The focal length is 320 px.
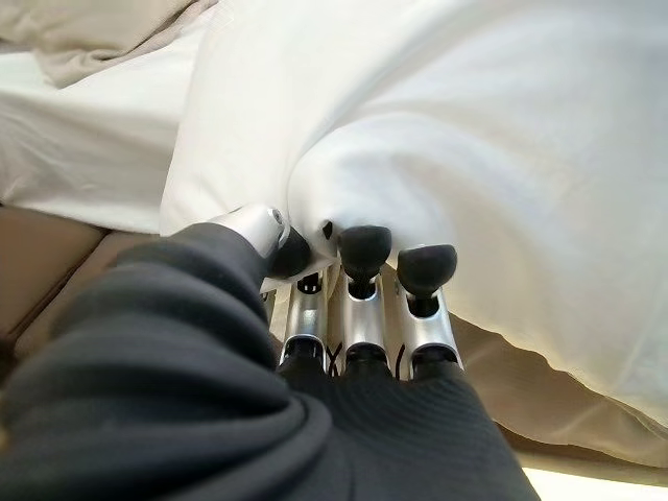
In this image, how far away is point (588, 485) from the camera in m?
0.30

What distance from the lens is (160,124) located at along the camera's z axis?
35.5cm

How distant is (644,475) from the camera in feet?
0.95

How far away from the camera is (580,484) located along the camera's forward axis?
306 millimetres

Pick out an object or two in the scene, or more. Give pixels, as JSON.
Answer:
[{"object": "duvet", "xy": [502, 157]}]

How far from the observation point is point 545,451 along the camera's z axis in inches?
11.67

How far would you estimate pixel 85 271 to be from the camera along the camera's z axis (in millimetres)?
394

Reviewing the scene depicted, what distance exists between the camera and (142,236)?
431 mm
